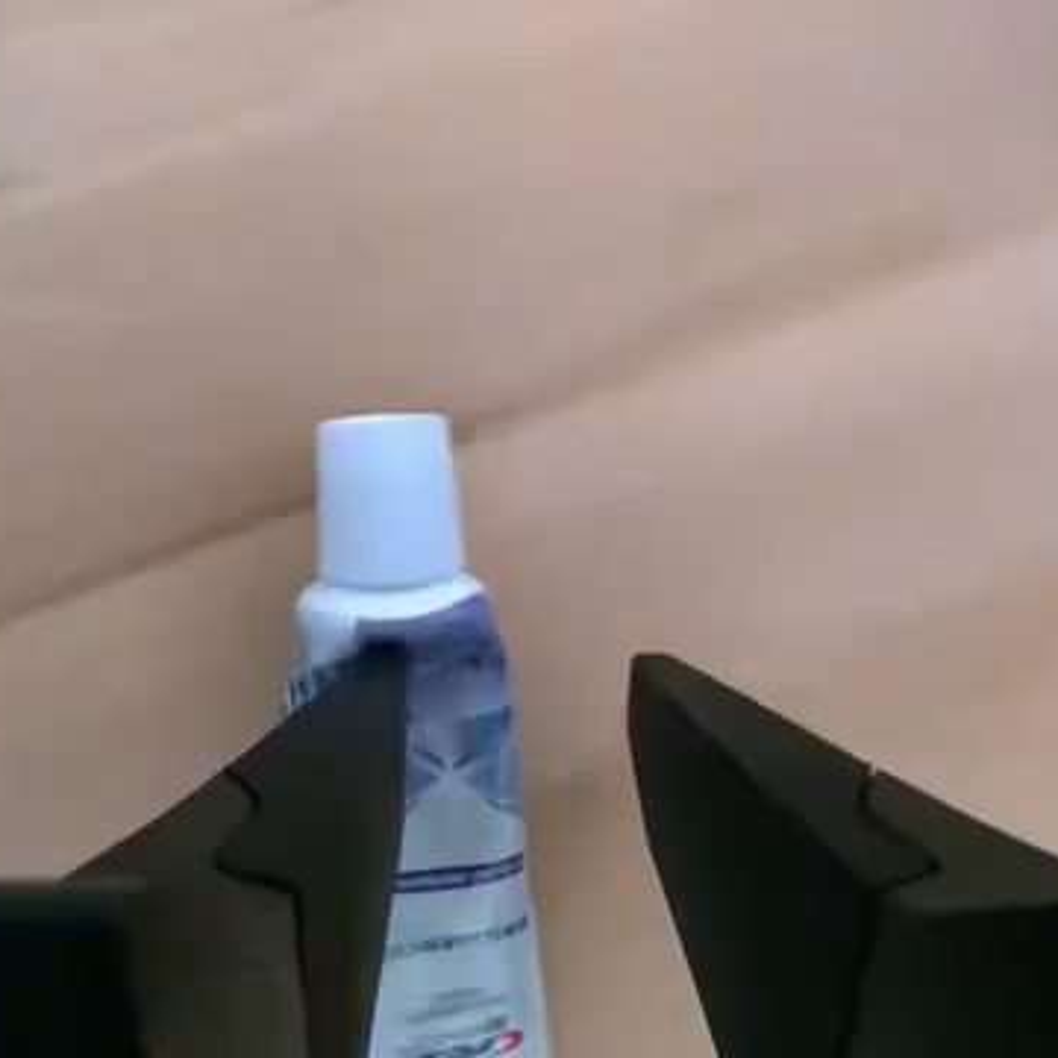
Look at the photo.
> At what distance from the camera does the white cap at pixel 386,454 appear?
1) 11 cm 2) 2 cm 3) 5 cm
1
